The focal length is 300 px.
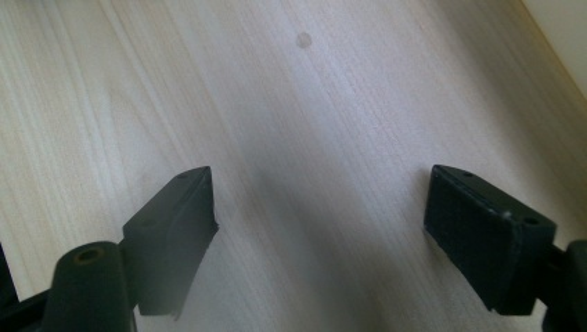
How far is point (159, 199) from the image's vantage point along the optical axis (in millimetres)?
76

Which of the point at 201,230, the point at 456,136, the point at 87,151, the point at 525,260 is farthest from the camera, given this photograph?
the point at 87,151

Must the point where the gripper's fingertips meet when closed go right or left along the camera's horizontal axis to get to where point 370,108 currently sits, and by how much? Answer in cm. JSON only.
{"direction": "right", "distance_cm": 2.0}

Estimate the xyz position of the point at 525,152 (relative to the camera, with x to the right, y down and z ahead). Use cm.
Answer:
(8.0, -0.4, 10.3)

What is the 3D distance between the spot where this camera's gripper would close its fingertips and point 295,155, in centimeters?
1.3

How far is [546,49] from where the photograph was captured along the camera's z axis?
105mm

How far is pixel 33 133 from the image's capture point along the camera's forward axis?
5.20 inches

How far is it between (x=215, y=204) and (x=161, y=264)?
0.053 m

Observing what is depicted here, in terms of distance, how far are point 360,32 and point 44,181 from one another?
146mm

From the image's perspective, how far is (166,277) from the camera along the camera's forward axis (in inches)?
2.61

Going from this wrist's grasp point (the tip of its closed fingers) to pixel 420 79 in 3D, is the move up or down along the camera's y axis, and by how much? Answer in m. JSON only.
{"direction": "up", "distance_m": 0.038}

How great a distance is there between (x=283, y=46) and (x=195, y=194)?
0.233ft

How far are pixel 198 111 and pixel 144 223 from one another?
68mm

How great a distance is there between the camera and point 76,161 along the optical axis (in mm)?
128

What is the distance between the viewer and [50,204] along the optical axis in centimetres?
12.8

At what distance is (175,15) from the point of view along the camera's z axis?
129 millimetres

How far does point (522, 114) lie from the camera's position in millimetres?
104

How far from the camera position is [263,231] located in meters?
0.115

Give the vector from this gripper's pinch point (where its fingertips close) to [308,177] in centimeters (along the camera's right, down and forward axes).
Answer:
(-0.3, -0.2, 0.2)

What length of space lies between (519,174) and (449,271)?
4.1 centimetres

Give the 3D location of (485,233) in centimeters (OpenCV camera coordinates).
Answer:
(4.3, 1.5, 6.7)

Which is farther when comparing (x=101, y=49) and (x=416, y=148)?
(x=101, y=49)

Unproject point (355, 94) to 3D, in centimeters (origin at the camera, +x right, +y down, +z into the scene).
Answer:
(2.3, -2.7, 11.4)

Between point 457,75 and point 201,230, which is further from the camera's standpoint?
point 457,75

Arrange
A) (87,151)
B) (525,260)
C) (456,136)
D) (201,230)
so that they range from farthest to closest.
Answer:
(87,151)
(456,136)
(201,230)
(525,260)

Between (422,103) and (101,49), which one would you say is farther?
(101,49)

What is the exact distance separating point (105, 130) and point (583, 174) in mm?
180
